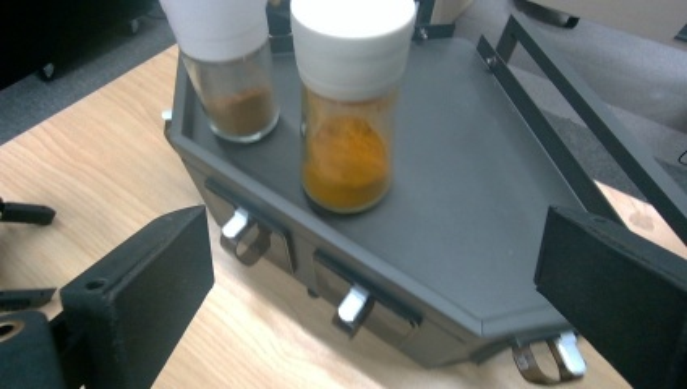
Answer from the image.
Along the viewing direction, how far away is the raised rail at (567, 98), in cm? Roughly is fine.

25 cm.

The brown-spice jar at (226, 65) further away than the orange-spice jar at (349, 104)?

Yes.

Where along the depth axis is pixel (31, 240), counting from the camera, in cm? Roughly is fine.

35 cm.

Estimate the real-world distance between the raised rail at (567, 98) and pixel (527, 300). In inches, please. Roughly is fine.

6 in.

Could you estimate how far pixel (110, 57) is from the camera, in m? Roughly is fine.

1.50 m.

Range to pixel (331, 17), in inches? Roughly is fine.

6 in.

